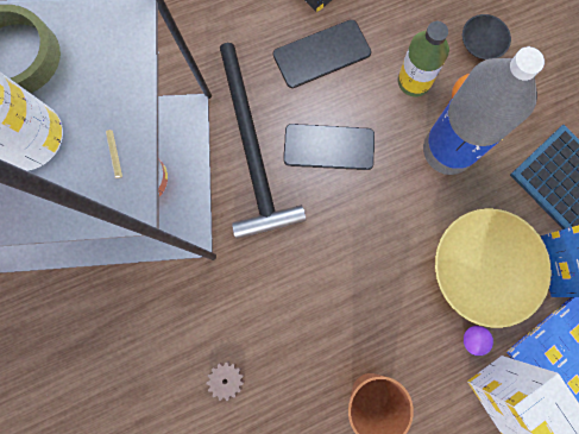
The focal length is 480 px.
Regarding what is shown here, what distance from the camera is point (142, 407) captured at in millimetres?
741

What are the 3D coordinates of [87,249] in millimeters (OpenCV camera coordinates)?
(-299, 46, 774)

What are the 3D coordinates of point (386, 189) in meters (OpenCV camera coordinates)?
(0.161, -0.046, 0.772)

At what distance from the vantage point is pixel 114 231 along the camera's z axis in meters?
0.504

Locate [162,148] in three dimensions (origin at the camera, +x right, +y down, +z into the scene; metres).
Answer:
(-0.198, -0.112, 0.794)

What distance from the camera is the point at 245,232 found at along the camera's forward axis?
0.750 metres

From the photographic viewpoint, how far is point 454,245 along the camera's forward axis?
74.1cm

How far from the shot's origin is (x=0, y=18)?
53.3 cm

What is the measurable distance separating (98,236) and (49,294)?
0.332 metres

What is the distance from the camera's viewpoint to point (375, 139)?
30.96 inches

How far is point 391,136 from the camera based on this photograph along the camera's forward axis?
0.786 m

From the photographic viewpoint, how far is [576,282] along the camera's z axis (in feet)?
2.127

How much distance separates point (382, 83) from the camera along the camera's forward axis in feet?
2.630
